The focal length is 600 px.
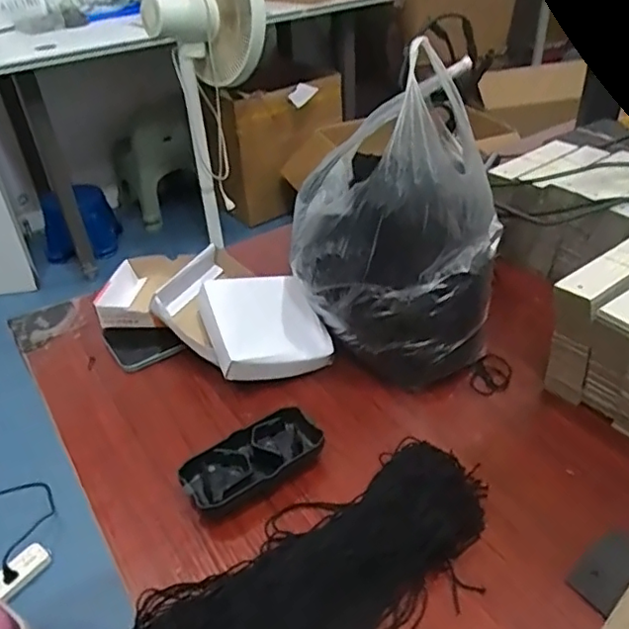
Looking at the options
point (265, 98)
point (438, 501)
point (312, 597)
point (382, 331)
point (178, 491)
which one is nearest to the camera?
point (312, 597)

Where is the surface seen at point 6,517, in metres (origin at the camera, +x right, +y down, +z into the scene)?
(-0.693, 0.457, 1.341)

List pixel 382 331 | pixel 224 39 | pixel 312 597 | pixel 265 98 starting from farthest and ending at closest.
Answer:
pixel 265 98
pixel 224 39
pixel 382 331
pixel 312 597

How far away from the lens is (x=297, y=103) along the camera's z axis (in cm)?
213.9

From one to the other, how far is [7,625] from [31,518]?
0.712 metres

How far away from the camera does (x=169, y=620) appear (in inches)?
14.58

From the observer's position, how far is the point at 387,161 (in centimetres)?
43.7

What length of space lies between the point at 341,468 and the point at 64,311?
36.5cm

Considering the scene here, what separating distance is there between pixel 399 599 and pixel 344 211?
0.277 metres

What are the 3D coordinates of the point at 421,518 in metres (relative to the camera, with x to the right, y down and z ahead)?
(0.072, 0.137, 0.400)

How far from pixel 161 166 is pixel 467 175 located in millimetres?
1973

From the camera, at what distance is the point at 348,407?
52.9cm

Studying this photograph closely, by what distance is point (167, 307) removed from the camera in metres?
0.575

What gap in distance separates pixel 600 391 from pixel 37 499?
1.278 meters

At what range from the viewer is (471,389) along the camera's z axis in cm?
54.1

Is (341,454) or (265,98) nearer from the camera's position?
(341,454)

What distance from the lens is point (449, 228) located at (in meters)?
0.460

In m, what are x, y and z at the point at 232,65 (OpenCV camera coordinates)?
(-0.211, -0.644, 1.542)

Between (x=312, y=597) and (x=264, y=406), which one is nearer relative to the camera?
(x=312, y=597)

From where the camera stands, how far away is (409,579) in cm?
38.9

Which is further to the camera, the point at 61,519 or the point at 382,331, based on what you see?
the point at 61,519

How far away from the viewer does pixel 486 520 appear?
0.429 meters

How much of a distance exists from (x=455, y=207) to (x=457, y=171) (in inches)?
1.04
